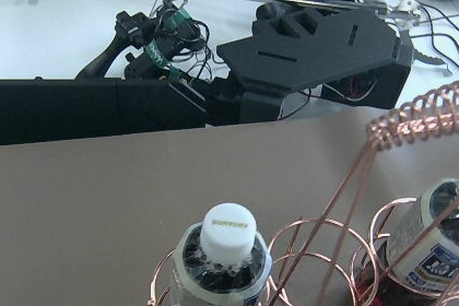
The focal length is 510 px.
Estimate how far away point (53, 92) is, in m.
0.582
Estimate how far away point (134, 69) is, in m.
0.710
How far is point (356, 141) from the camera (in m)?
0.610
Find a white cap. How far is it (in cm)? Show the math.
Location: (228, 231)
Edges: (219, 263), (236, 205)
Span in pixels = √((236 - 219)² + (263 - 205)²) = 60 px
Physical span ≈ 3.4 cm
Distance = focal length × physical span / span in pixels = 510 × 3.4 / 60 = 28.9 cm
